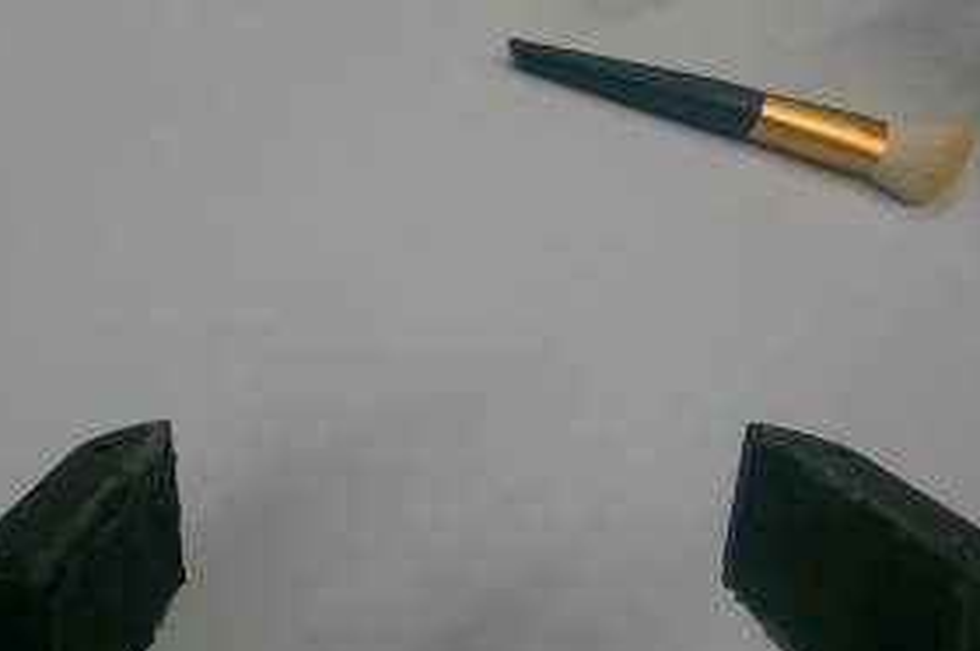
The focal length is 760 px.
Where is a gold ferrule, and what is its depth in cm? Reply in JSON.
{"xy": [838, 138], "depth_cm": 28.2}
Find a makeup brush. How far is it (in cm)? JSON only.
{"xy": [904, 155], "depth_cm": 27.7}
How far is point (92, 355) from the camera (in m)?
0.21
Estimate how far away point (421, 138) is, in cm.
28.3
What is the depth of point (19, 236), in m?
0.23
